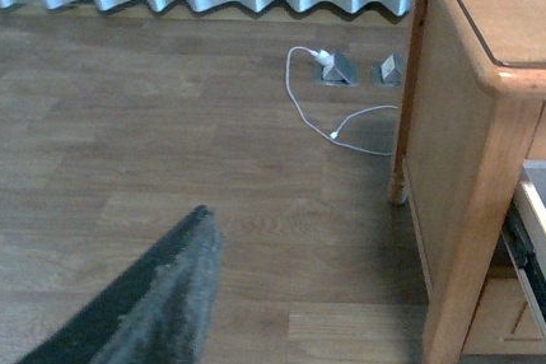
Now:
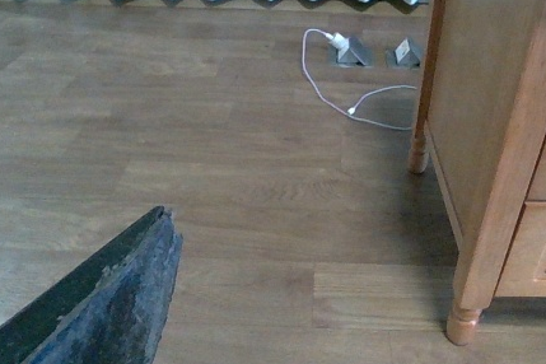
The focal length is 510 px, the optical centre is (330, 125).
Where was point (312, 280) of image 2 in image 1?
[287, 322]
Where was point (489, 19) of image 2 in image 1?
[454, 92]
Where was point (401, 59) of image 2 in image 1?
[386, 76]
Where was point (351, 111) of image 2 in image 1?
[334, 135]
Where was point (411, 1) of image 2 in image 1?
[399, 12]
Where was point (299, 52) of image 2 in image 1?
[284, 70]
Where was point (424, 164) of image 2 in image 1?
[403, 197]
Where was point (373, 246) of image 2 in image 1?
[350, 284]
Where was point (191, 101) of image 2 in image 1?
[174, 124]
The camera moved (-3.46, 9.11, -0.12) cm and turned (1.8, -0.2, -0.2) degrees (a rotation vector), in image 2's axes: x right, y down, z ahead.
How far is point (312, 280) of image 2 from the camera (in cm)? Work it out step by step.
In image 1: (287, 322)
Lens distortion: small
Corrected for the turn = (287, 322) rotated by (-1.8, 0.2, 0.2) degrees = (288, 340)
Disparity in y = 340 - 280 = 60 px
Pixels from centre = 340 - 125 = 215 px
Depth = (focal length * move down - pixels from centre * move ahead) / disparity = (510 * 9.11 - 215 * (-0.12)) / 60 = (4646.1 - (-25.8)) / 60 = 4671.9 / 60 = 77.9 cm
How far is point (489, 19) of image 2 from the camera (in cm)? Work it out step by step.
In image 1: (454, 92)
Lens distortion: small
Corrected for the turn = (454, 92) rotated by (-1.8, 0.2, 0.2) degrees = (456, 108)
Disparity in y = 108 - 19 = 89 px
Pixels from centre = 108 - 125 = -17 px
Depth = (focal length * move down - pixels from centre * move ahead) / disparity = (510 * 9.11 - (-17) * (-0.12)) / 89 = (4646.1 - 2.04) / 89 = 4644.06 / 89 = 52.2 cm
